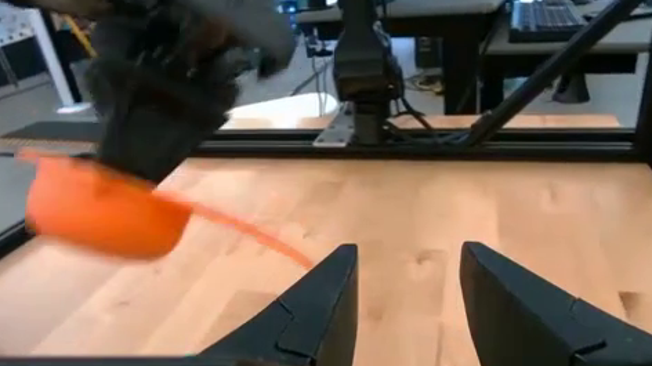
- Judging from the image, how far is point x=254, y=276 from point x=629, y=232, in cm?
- 37.6 cm
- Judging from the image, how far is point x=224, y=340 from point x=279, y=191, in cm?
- 53.7 cm
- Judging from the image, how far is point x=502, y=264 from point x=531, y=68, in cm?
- 87.5 cm
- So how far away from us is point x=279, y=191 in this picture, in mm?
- 597 mm
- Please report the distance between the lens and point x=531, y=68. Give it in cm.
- 84.4 cm
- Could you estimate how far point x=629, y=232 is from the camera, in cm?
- 41.8 cm
